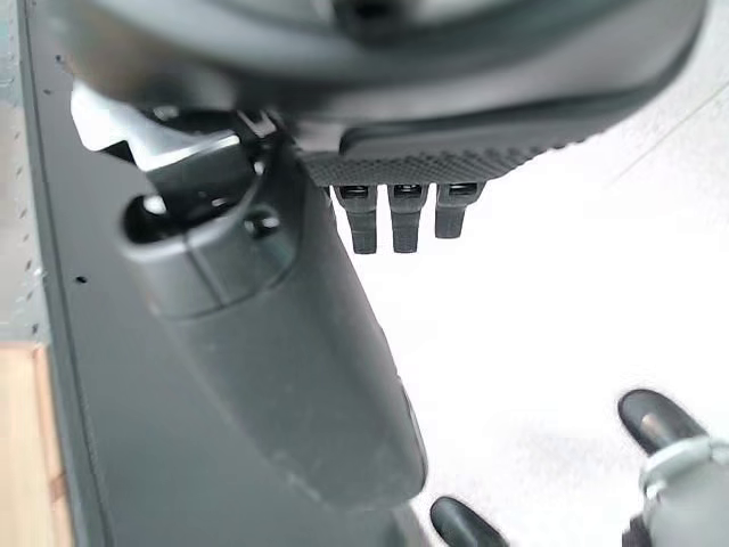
Query: From where this photo was taken, how far away is the spot at (363, 243) in centimetres?
Result: 15.1 cm.
Query: Can you tell how far the spot at (434, 362) is from the camera in centimetres?
Result: 55.3 cm.
Query: Camera distance of the spot at (46, 286) in centimetres?
Result: 38.0 cm.
Query: depth from camera for the spot at (393, 454)
(in centimetres)
Result: 7.6 cm.
Query: Could you tell me how far apart the spot at (668, 402) and the spot at (363, 243) really are in centimetres?
Result: 49.7 cm.
Query: is the camera less than 30 cm away from the spot at (543, 466)
Reply YES or NO.
Result: NO.
Query: Distance from the spot at (393, 454) to the spot at (46, 286) in centimetres?
Result: 47.3 cm.
Query: Can you tell how far the spot at (592, 384) is from the camera in centimetres?
Result: 45.9 cm.
